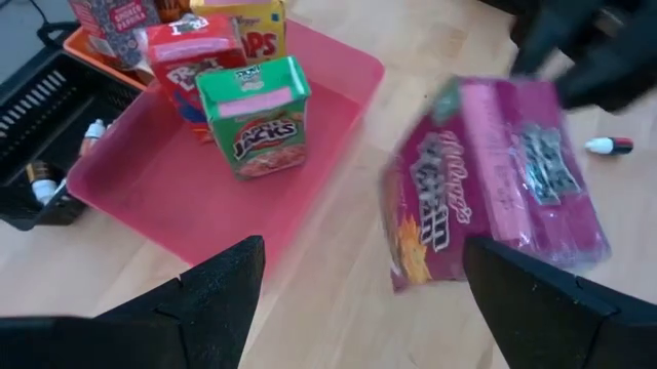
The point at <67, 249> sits 31.1 cm from the camera.
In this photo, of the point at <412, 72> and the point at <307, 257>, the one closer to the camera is the point at <307, 257>.
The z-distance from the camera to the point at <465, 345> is 30.1 cm.
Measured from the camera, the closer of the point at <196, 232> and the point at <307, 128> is the point at <196, 232>.
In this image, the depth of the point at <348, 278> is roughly 31.7 cm.
